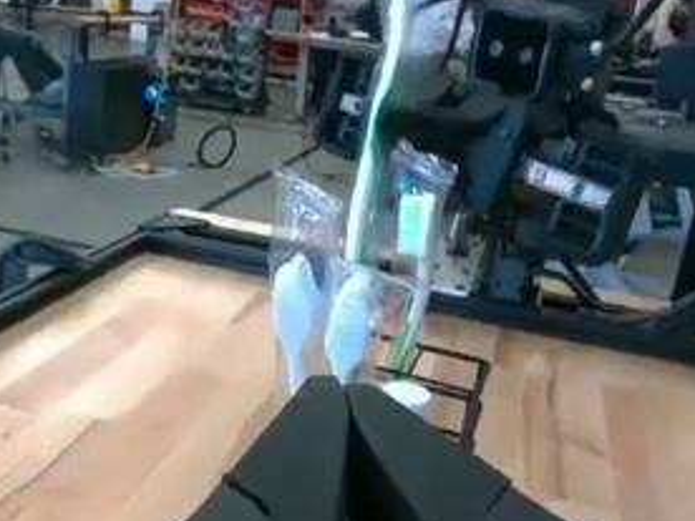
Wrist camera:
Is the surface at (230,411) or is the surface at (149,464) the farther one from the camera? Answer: Probably the surface at (230,411).
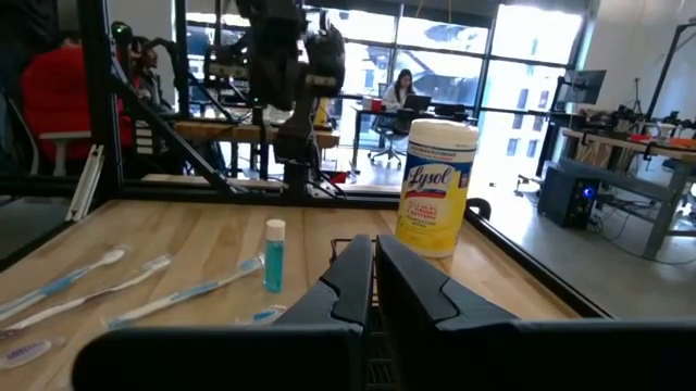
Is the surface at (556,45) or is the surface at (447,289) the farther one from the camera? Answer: Probably the surface at (556,45).
